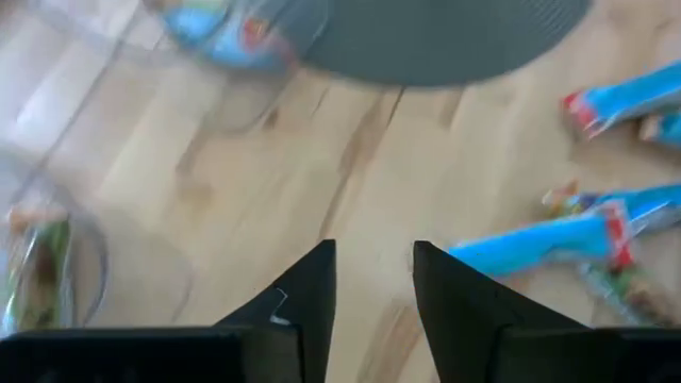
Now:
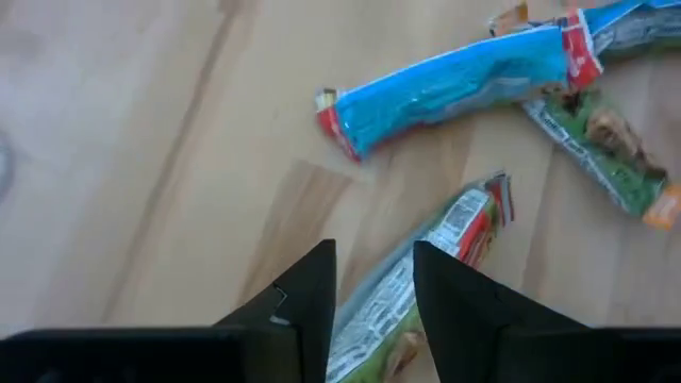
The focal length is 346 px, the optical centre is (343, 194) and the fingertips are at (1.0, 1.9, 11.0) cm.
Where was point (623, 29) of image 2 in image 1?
[655, 217]
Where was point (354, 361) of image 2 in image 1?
out of view
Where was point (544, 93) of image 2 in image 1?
[591, 260]
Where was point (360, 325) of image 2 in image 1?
out of view
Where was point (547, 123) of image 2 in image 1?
[593, 280]
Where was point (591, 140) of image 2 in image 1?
[630, 303]
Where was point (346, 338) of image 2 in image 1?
out of view
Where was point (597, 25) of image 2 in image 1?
[636, 213]
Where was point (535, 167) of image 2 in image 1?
[582, 313]
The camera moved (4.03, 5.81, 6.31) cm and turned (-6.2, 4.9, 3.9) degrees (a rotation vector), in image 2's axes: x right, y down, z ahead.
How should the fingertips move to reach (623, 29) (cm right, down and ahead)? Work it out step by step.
In image 1: (655, 217)
Lens distortion: small
Corrected for the turn = (655, 217) rotated by (6.2, -4.9, -3.9) degrees = (605, 160)
Shift in y = 160 - 29 = 131 px
Pixels from centre = 160 - 194 = -34 px
Depth = (focal length * move down - pixels from centre * move ahead) / shift = (346 * 5.81 - (-34) * 6.31) / 131 = (2010.26 - (-214.54)) / 131 = 2224.8 / 131 = 17.0 cm
Right of the camera ≈ 14.0 cm
Down from the camera ≈ -8.2 cm
Offset = (right, down, depth) - fingertips = (14.0, -8.2, 17.0) - (1.0, 1.9, 11.0) = (13.0, -10.1, 6.0) cm
Between the fingers? no
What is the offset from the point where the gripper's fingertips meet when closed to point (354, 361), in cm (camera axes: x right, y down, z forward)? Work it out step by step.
In image 1: out of view, so can't triangulate
Depth by eye ≈ 14.1 cm
Right of the camera = (x - centre x) * depth / focal length = (354 - 343) * 14.1 / 346 = 0.4 cm
Down from the camera = (y - centre y) * depth / focal length = (361 - 194) * 14.1 / 346 = 6.8 cm
Offset = (right, down, depth) - fingertips = (0.4, 6.8, 14.1) - (1.0, 1.9, 11.0) = (-0.6, 4.9, 3.1) cm
Between the fingers? no
